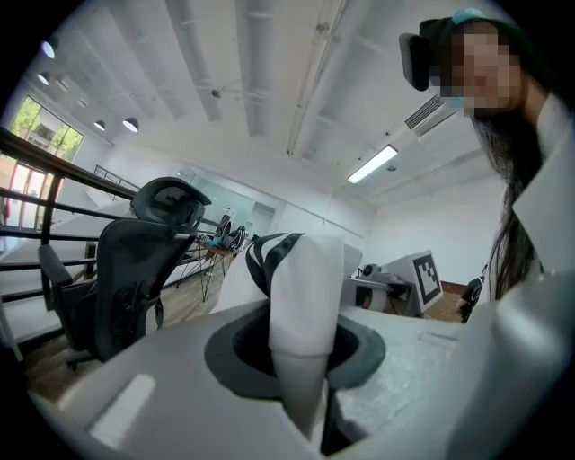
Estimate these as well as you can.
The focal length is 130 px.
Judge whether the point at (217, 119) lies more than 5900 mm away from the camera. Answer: No
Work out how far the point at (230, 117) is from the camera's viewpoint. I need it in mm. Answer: Close to 2793 mm.
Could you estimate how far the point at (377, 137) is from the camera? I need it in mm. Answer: I'd say 1826 mm.
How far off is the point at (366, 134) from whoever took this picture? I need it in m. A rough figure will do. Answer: 1.90 m.
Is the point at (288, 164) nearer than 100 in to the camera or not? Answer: No
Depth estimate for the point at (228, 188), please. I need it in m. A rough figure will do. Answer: That's 4.61 m.
